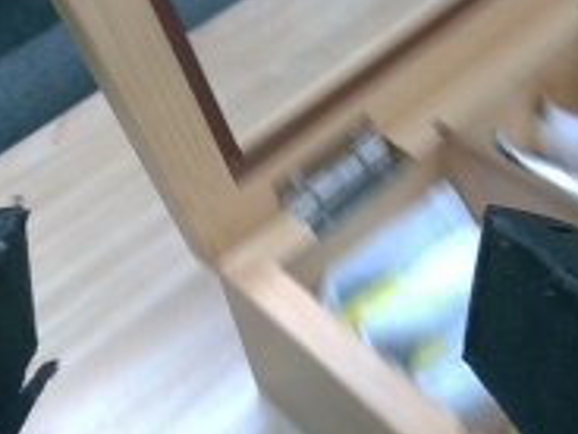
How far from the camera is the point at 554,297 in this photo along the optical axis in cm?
7.9

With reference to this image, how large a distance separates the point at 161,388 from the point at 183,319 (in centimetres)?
3.1

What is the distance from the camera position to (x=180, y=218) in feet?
0.616

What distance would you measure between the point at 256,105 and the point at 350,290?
0.536 feet

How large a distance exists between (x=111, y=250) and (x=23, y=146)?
100mm

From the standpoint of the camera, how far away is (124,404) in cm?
24.6

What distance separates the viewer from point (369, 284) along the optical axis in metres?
0.210

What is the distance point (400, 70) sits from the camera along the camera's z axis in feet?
0.703

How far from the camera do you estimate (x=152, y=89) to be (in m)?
0.167

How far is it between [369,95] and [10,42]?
1.652 meters

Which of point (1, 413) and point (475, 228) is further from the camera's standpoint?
point (475, 228)

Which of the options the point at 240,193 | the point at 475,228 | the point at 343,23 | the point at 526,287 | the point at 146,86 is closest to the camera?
the point at 526,287

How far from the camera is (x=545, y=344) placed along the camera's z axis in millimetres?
80

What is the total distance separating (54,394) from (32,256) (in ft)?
0.248

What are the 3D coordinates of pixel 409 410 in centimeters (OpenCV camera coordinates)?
(2.7, 4.4, 15.6)

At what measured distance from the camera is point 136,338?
0.265 m

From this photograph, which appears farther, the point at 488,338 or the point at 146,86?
the point at 146,86

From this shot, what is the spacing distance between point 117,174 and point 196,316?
0.097 meters

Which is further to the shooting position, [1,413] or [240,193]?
[240,193]

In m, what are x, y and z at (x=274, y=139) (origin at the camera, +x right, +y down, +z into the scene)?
(-0.005, -0.022, 0.197)

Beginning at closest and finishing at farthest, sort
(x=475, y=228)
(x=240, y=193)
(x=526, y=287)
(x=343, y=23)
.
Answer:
(x=526, y=287) < (x=240, y=193) < (x=475, y=228) < (x=343, y=23)

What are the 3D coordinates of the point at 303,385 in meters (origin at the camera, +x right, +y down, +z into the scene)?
(0.004, 0.048, 0.192)

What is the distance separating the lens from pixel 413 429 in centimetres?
15.3
